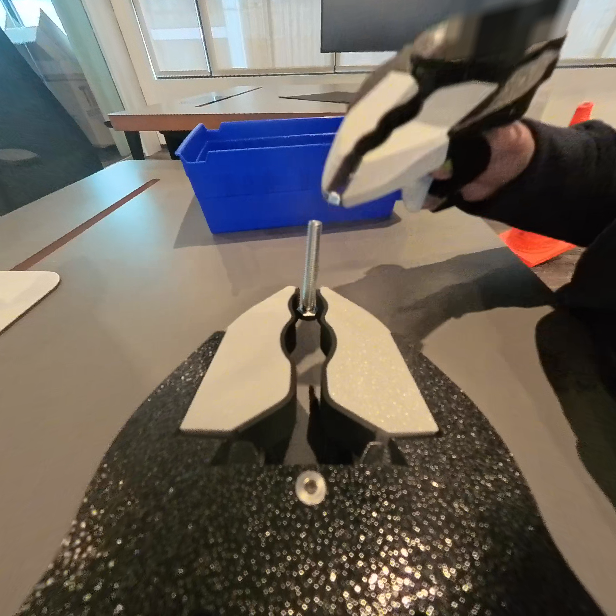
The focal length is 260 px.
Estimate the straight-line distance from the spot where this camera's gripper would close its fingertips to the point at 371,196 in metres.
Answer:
0.060

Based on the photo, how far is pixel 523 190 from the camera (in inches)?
7.57

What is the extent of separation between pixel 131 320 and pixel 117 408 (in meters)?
0.093

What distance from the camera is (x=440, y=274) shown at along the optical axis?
28.5cm

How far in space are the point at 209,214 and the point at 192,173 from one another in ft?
0.173

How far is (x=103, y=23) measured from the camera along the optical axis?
9.101 feet

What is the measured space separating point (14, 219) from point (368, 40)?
8.522 ft

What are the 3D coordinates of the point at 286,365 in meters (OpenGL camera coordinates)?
(-0.007, -0.018, -0.081)

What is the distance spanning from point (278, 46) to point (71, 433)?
4201 mm

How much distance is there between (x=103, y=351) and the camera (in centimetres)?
21.6

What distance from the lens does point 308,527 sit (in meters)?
0.045

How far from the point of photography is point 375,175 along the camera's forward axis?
13.2 cm

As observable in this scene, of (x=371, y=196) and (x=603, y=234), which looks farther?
(x=603, y=234)

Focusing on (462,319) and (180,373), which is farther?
(462,319)

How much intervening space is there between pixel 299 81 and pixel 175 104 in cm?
310.4

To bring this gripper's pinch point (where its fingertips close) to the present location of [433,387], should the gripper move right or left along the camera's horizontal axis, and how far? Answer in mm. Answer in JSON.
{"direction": "right", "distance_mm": 36}

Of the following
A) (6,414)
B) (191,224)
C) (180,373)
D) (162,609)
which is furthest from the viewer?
(191,224)

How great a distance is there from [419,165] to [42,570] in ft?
0.876

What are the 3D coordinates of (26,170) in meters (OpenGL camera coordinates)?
(-0.827, 0.404, -0.760)

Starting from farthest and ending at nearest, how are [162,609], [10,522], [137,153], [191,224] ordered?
1. [137,153]
2. [191,224]
3. [10,522]
4. [162,609]

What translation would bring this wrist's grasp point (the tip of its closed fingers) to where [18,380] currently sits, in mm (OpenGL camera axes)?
(-221, -64, -53)

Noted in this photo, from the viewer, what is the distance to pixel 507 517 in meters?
0.049

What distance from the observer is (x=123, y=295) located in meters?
0.270

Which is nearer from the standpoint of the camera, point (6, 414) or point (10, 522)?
point (10, 522)

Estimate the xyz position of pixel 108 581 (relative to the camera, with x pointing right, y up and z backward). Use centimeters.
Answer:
(-3.0, -4.1, -3.9)

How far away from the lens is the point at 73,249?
340mm

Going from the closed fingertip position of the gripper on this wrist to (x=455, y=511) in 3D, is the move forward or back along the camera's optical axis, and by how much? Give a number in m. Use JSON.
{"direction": "back", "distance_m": 0.097}
